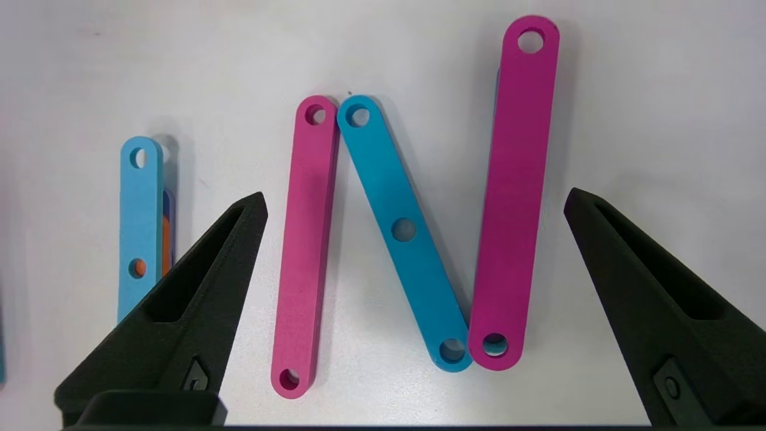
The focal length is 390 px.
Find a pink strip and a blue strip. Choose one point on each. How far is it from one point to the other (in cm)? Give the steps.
Pink strip: pixel (315, 138), depth ≈ 16.4 cm
Blue strip: pixel (368, 139), depth ≈ 15.9 cm
Offset across the image ≈ 2.3 cm
Depth offset = 16.4 − 15.9 = 0.5 cm
Straight-line distance = √(offset across the image² + depth offset²) = √(2.3² + 0.5²) = 2.4 cm
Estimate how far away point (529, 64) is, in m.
0.141
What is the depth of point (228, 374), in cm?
17.7
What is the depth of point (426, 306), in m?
0.152
